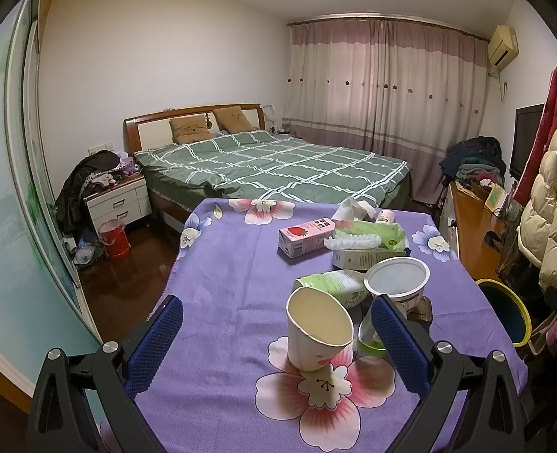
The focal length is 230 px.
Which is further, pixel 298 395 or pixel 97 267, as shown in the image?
pixel 97 267

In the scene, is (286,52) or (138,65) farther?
(286,52)

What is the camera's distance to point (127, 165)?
5.693ft

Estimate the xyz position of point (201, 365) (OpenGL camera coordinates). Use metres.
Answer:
(-0.096, -0.172, -0.238)

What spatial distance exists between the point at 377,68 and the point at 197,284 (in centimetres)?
337.1

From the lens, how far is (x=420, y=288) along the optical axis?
24.2 centimetres

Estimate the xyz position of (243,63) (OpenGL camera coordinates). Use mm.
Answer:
(-463, 2241, -2558)

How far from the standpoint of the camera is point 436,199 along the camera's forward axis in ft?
8.236

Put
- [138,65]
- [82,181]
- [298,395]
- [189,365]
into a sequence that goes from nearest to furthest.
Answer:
[298,395]
[189,365]
[82,181]
[138,65]

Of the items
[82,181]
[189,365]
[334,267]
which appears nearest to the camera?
[189,365]

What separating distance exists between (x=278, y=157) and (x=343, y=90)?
6.177ft

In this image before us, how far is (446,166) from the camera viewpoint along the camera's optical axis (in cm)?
192.5

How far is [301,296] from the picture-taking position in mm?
252

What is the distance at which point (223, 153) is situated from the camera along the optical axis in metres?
2.069

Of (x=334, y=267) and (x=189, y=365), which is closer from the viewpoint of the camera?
(x=189, y=365)

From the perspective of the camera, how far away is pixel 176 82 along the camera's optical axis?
2.006 m

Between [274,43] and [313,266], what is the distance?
376.9 centimetres

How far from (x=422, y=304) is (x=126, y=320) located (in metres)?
1.444

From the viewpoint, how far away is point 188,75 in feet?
6.820

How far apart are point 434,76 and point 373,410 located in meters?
3.354

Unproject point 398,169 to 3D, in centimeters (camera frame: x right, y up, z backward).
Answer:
(106.3, 51.3, -179.6)

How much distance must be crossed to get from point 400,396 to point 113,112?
2606mm

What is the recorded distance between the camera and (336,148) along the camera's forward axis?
94.98 inches
